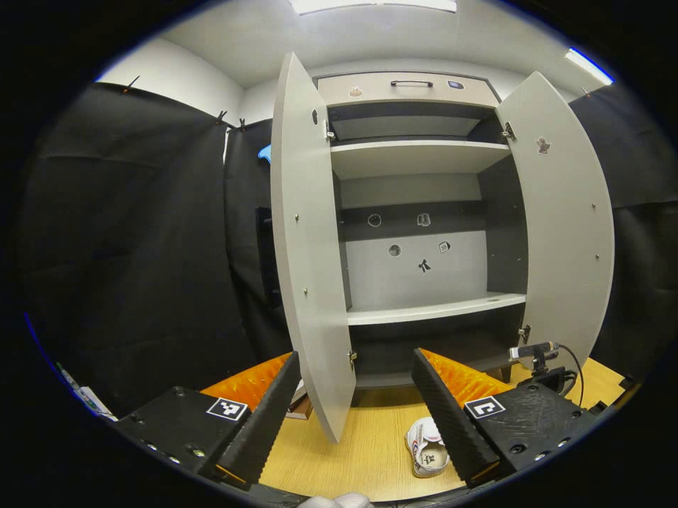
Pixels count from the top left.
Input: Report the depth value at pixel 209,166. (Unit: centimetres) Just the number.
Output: 82.9
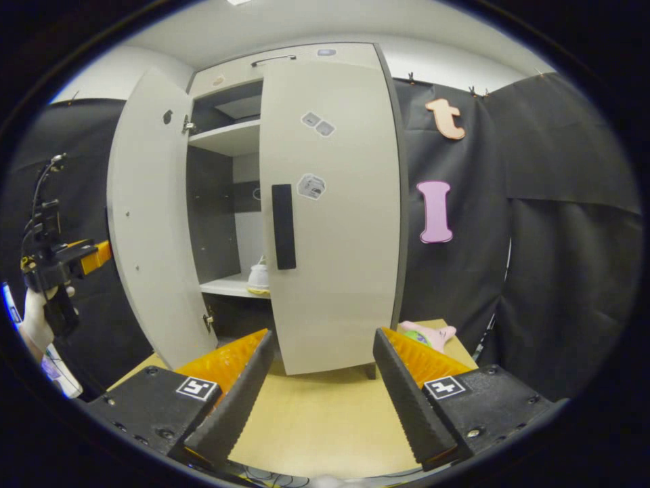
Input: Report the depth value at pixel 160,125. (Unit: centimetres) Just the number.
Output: 29.8
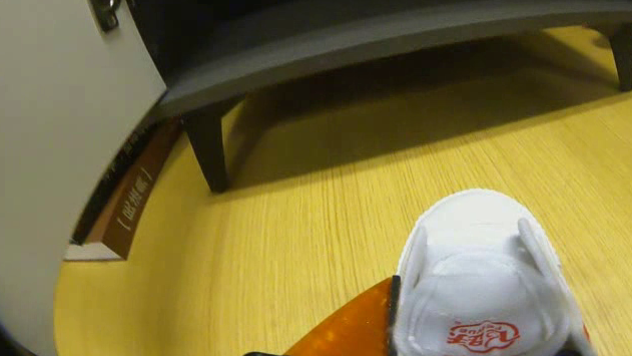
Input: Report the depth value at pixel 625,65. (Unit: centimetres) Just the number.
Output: 18.5
